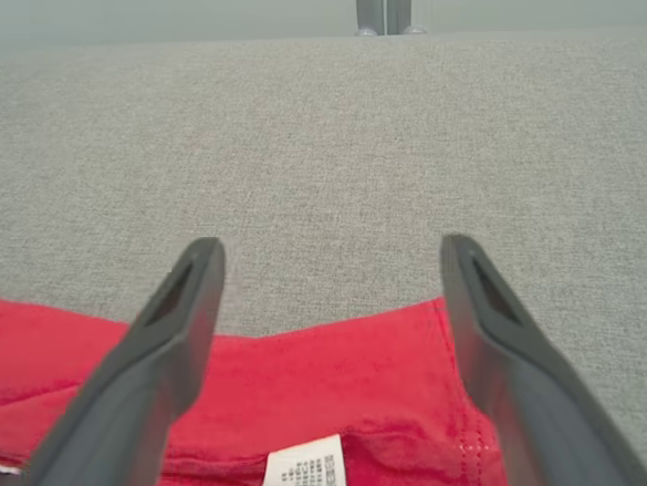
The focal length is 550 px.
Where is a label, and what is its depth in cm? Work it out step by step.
Pixel: (301, 469)
Endpoints: (265, 468), (345, 468)
Apparent span = 345 − 265 = 80 px
True span ≈ 2.6 cm
Depth = focal length × true span ÷ apparent span = 550 × 2.6 ÷ 80 = 17.9 cm
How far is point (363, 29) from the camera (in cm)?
76.9
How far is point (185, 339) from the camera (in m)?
0.082
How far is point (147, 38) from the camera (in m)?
0.823
